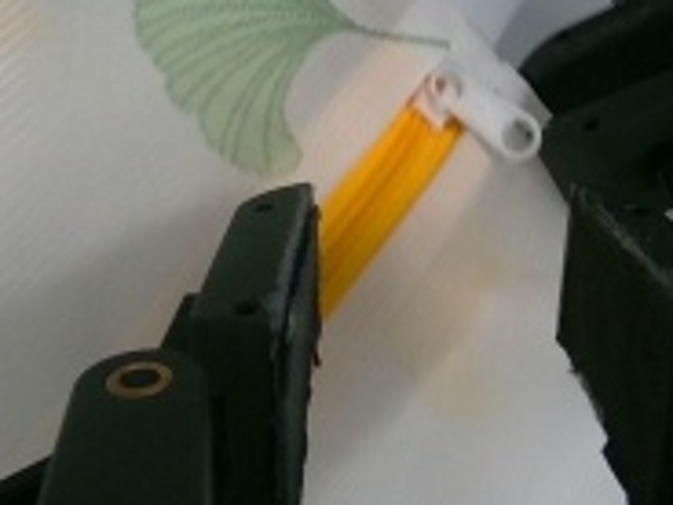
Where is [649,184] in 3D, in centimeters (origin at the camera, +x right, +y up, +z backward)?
(5.5, 1.2, -13.7)

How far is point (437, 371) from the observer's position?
13.0 centimetres

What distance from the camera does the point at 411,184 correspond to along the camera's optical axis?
0.137 m

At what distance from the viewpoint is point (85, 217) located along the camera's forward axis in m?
0.109

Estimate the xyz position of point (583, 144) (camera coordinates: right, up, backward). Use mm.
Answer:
(43, 19, -136)

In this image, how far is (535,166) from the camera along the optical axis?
153 millimetres

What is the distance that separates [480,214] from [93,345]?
7.2 cm

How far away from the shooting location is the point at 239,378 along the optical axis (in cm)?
7.0

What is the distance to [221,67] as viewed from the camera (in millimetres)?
126

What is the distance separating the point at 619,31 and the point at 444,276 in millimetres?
60

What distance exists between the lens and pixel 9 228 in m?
0.104

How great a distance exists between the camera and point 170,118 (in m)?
0.119

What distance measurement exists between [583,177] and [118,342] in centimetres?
8.6

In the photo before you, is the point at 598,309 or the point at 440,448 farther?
the point at 440,448

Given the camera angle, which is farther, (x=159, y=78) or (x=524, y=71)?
(x=524, y=71)

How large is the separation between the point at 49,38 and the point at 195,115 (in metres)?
0.023

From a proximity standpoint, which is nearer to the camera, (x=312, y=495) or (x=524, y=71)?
(x=312, y=495)
